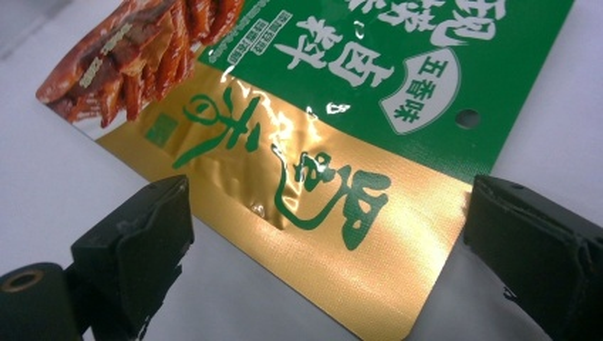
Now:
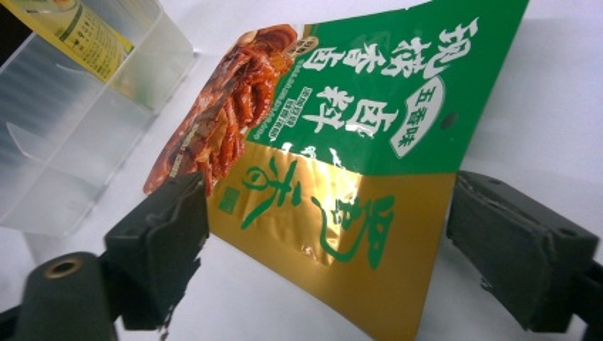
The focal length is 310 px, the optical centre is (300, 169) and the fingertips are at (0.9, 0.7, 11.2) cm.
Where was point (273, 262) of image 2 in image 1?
[210, 215]
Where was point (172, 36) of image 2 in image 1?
out of view
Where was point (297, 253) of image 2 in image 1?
[244, 209]
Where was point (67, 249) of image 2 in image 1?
out of view
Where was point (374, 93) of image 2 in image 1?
[367, 38]
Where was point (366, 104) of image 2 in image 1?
[355, 48]
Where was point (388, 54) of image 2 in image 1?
[391, 0]
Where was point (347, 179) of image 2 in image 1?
[318, 131]
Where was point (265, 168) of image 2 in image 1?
[216, 99]
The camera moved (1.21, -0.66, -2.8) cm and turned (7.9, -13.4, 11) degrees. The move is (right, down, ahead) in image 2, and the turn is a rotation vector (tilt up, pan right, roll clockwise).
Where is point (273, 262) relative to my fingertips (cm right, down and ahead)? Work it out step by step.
Same point in image 1: (210, 215)
Lens distortion: small
Corrected for the turn = (210, 215) rotated by (-7.9, 13.4, -11) degrees = (297, 267)
Disparity in x = 297 - 273 = 24 px
Pixels from centre = 297 - 300 = -3 px
Depth = (focal length · move right - pixels from centre · move ahead) / disparity = (310 · 1.21 - (-3) · (-2.8)) / 24 = (375.1 - 8.4) / 24 = 366.7 / 24 = 15.3 cm
Right of the camera = (x - centre x) · depth / focal length = (273 - 300) · 15.3 / 310 = -1.3 cm
Down from the camera = (y - centre y) · depth / focal length = (262 - 169) · 15.3 / 310 = 4.6 cm
Offset = (right, down, depth) - fingertips = (-1.3, 4.6, 15.3) - (0.9, 0.7, 11.2) = (-2.2, 3.9, 4.1) cm
If I closed now, would that point be between the fingertips? no
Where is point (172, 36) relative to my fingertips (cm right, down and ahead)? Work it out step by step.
Same point in image 1: out of view, so can't triangulate
Estimated depth ≈ 27.8 cm
Right of the camera ≈ -11.6 cm
Down from the camera ≈ -12.1 cm
Offset = (right, down, depth) - fingertips = (-11.6, -12.1, 27.8) - (0.9, 0.7, 11.2) = (-12.5, -12.8, 16.6) cm
If I closed now, would that point be between the fingertips? no
